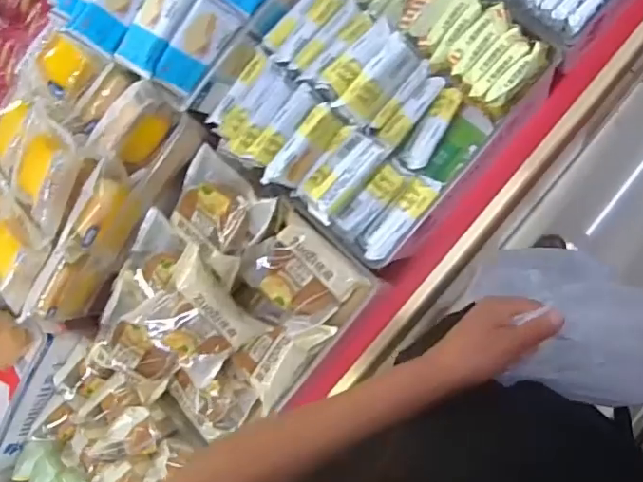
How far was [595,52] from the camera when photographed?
639mm

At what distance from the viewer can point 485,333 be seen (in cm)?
45.5

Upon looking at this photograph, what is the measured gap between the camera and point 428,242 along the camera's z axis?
683 millimetres

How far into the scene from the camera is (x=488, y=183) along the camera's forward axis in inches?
26.66

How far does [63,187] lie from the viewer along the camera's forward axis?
1.876 ft

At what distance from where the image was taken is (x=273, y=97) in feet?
1.93

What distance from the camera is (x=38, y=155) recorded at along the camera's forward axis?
582 millimetres

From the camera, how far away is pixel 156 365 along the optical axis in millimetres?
652

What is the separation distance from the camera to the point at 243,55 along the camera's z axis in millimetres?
602
